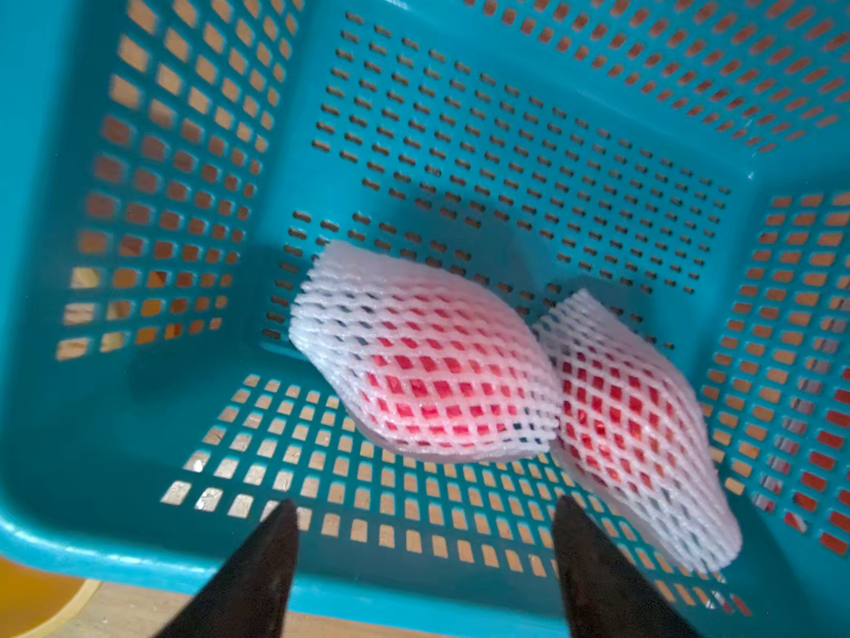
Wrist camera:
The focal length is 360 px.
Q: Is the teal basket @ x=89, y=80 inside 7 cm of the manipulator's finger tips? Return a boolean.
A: false
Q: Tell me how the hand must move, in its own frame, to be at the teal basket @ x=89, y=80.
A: 9.2 cm left, 9.6 cm up, 4.9 cm forward
